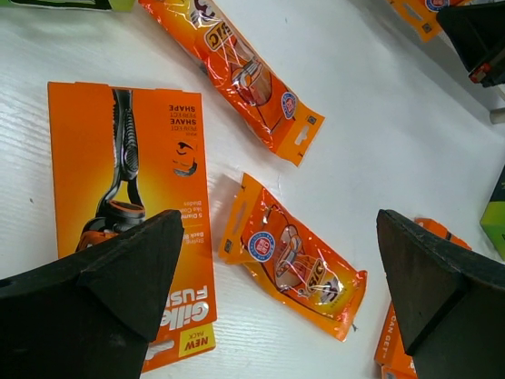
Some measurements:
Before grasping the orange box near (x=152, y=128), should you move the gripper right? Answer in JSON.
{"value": false}
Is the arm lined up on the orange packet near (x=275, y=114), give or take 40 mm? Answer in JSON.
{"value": false}
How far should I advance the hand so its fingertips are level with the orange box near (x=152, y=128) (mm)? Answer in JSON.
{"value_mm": 103}
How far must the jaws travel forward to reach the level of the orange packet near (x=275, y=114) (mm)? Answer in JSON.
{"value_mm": 155}
